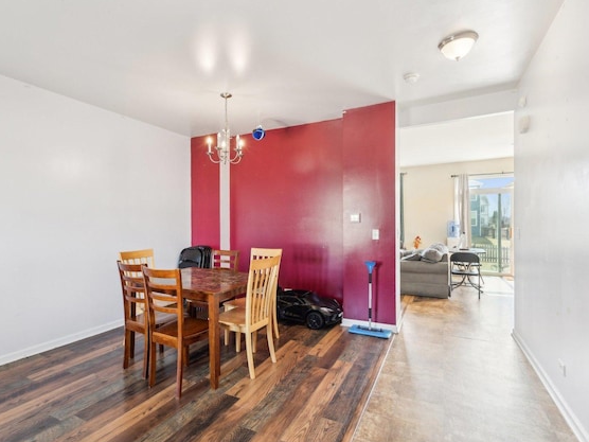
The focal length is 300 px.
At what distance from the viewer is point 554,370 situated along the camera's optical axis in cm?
224

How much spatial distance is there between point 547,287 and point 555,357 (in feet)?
1.61

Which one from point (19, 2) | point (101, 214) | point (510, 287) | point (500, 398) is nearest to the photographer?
point (19, 2)

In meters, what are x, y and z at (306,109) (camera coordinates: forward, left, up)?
(3.73, -0.14, 1.36)

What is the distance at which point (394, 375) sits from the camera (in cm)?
256

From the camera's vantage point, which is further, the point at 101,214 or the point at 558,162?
the point at 101,214

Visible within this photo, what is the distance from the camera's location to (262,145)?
4.54 meters

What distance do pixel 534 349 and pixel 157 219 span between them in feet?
14.8

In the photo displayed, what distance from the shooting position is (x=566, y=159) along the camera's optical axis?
202cm

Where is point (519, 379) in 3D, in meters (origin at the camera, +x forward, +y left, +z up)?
(2.50, -1.79, -1.27)

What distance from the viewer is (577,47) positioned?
1856 mm

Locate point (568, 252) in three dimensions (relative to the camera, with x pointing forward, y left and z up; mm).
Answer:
(1996, -1736, -201)

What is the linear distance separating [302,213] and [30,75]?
3.24 m

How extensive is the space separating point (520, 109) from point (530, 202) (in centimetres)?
97

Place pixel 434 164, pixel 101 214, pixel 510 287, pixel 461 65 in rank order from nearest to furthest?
pixel 461 65
pixel 101 214
pixel 510 287
pixel 434 164

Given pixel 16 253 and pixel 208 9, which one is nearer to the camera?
pixel 208 9

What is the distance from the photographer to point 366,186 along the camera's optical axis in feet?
12.0

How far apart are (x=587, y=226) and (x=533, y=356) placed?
5.20 feet

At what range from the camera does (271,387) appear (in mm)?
2348

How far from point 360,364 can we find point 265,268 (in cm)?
122

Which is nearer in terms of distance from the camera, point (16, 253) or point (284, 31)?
point (284, 31)

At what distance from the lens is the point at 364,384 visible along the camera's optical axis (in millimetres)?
2413

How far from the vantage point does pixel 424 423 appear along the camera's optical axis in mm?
1965
